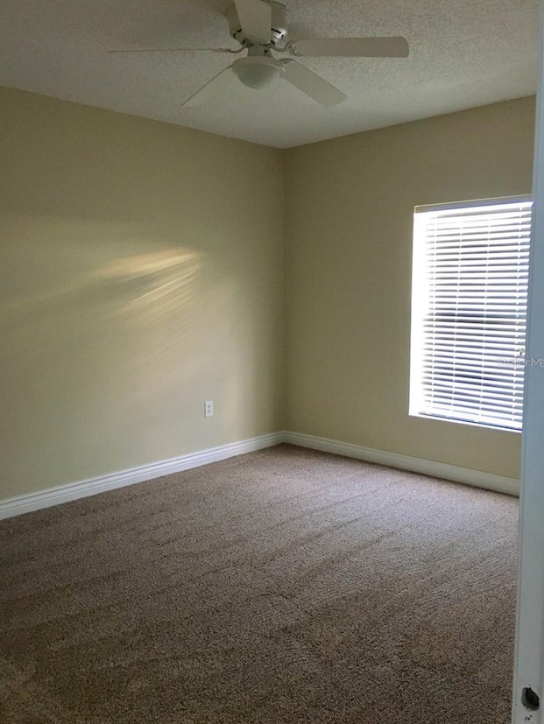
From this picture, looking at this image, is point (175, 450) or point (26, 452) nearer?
point (26, 452)

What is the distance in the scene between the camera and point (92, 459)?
381cm

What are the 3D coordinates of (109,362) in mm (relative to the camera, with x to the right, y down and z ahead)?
(-1059, 6, 3853)

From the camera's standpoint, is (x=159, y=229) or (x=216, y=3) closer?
(x=216, y=3)

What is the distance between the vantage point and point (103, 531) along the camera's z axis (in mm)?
3233

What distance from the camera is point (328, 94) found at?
2.68m

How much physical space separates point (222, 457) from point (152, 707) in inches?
107

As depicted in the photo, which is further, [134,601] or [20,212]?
[20,212]

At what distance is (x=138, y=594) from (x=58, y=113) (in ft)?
8.98

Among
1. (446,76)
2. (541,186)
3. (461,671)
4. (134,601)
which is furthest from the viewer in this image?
(446,76)

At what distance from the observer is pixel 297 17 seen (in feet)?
8.09

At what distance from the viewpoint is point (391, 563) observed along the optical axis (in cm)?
286

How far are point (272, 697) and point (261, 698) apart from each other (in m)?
0.03

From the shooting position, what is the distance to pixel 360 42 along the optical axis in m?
2.17

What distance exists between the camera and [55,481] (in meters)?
3.63

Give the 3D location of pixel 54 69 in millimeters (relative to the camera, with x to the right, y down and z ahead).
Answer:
(-1105, -1489, 3002)

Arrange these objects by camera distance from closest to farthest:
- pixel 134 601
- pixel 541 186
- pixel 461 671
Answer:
1. pixel 541 186
2. pixel 461 671
3. pixel 134 601

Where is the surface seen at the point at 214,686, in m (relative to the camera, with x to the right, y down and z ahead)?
(-0.20, 1.10, 1.99)

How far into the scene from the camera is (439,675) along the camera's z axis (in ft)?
6.72

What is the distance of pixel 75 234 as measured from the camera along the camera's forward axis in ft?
11.9

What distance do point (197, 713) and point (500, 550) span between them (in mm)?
1807

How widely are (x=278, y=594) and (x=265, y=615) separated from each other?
0.55 feet

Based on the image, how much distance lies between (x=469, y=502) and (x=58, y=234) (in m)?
3.00
